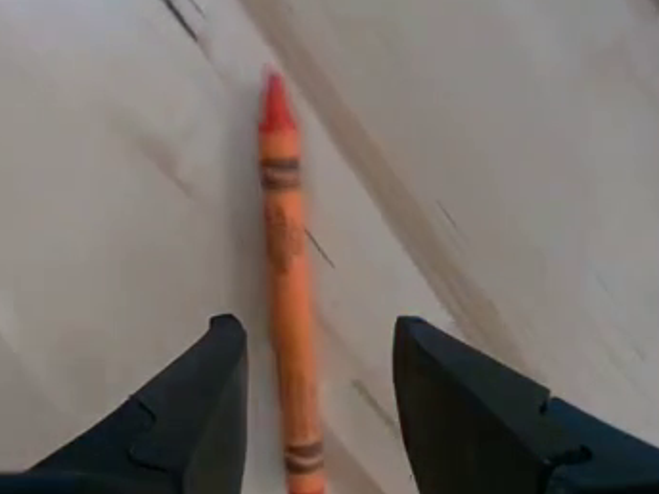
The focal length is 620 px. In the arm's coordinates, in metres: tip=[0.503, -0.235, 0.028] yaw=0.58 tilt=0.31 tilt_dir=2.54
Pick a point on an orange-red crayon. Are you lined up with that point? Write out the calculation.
Orange-red crayon: pixel (290, 291)
Spot straight below the gripper: (334, 316)
Offset right in the image: about -0.008 m
Offset up in the image: about 0.005 m
Image right, in the arm's axes = (cos(yaw), sin(yaw)) = (cos(0.58), sin(0.58)) = (0.836, 0.548)
Image up, in the arm's axes = (-sin(yaw), cos(yaw)) = (-0.548, 0.836)
Move = offset right * image right + offset up * image up = -0.008 * (0.836, 0.548) + 0.005 * (-0.548, 0.836) = (-0.009, 0.000) m
Goal = tip + move = (0.503, -0.235) + (-0.009, 0.000) = (0.494, -0.235) m
Distance to move = sqrt((-0.009)^2 + 0.000^2) = 0.009 m
Lined up (within 0.02 m)? 0.009 < 0.02, so yes
